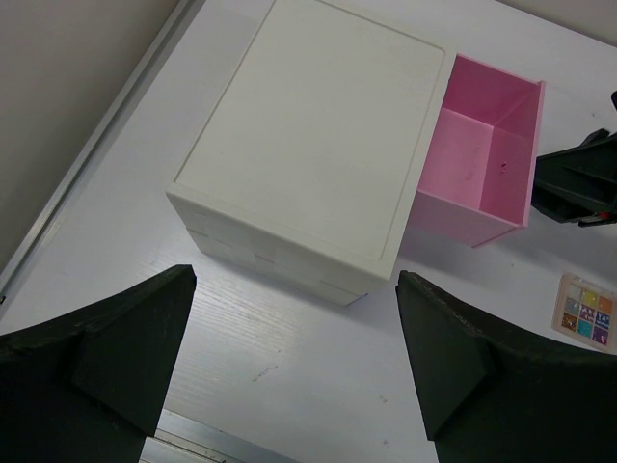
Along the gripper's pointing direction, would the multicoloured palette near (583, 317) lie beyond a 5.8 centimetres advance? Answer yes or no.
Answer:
Yes
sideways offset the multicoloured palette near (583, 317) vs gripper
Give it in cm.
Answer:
Right 32.8 centimetres
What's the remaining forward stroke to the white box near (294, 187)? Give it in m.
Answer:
About 0.118 metres
